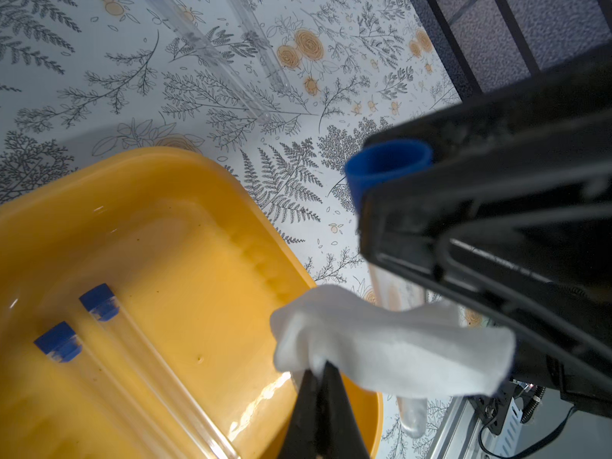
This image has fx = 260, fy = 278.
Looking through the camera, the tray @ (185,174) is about seventeen centimetres away.
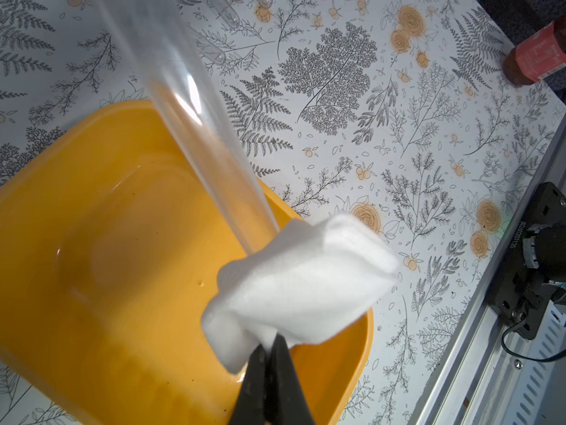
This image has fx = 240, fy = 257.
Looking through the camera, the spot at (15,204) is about thirteen centimetres away.
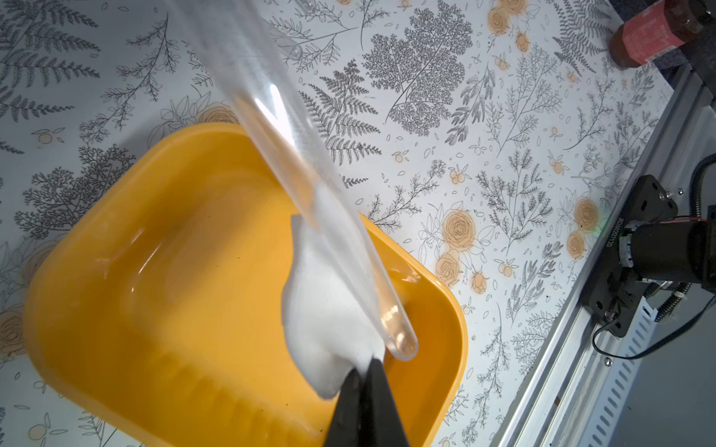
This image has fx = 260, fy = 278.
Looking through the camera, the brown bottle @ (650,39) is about thirty-two centimetres away.
